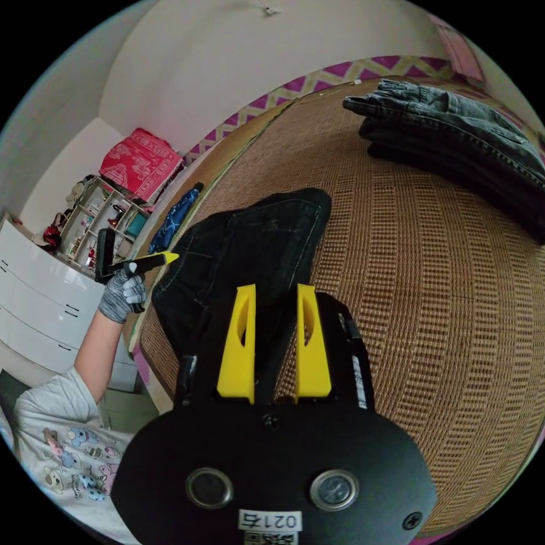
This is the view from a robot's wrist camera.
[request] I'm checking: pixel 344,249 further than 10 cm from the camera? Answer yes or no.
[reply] Yes
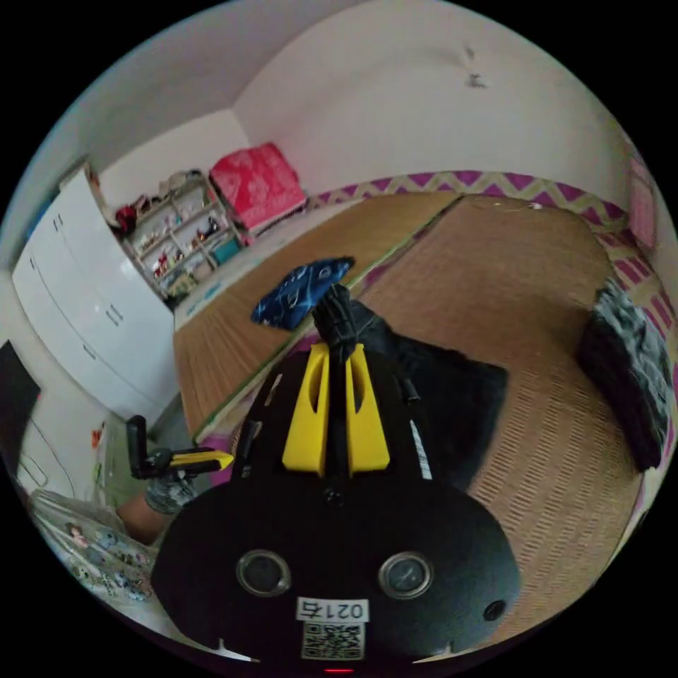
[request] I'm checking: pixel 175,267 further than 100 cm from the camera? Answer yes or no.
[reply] Yes
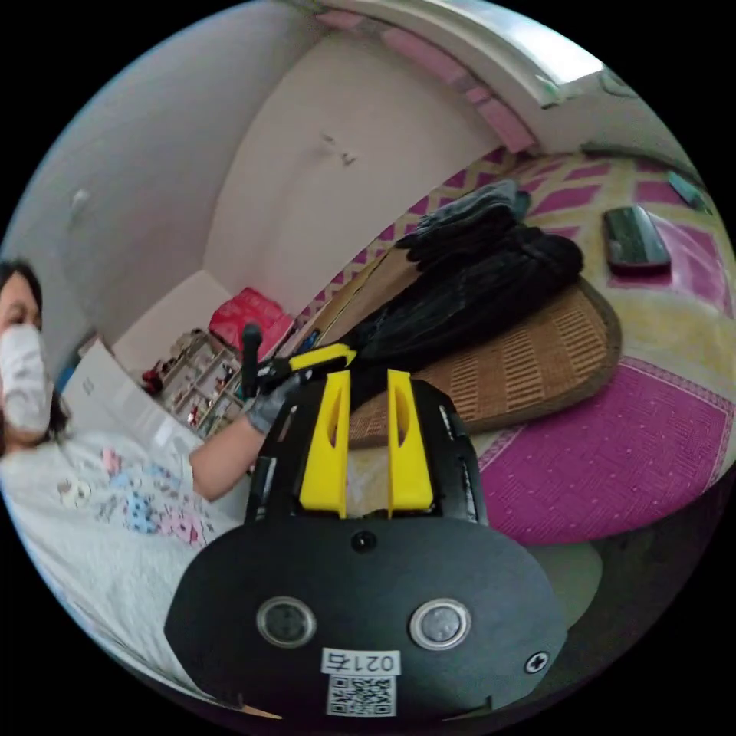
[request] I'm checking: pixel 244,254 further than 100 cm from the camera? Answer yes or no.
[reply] Yes
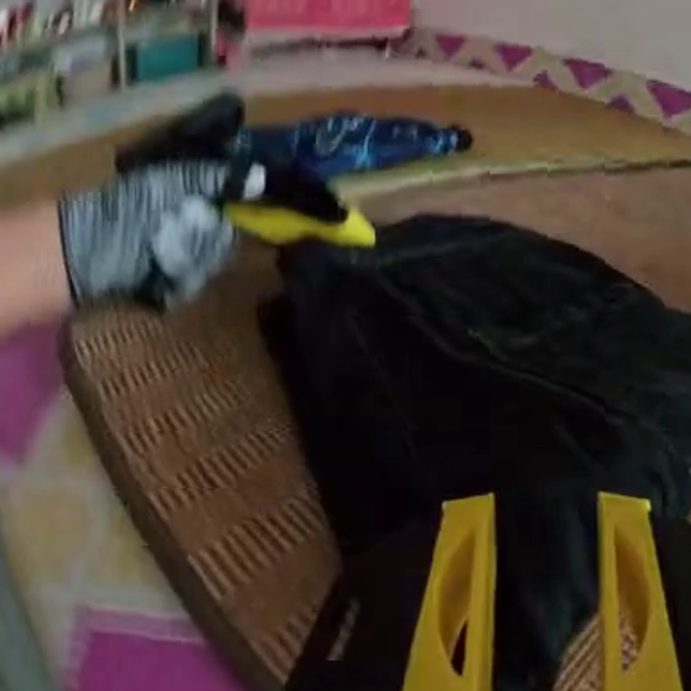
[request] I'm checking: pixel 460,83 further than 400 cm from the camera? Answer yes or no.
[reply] No
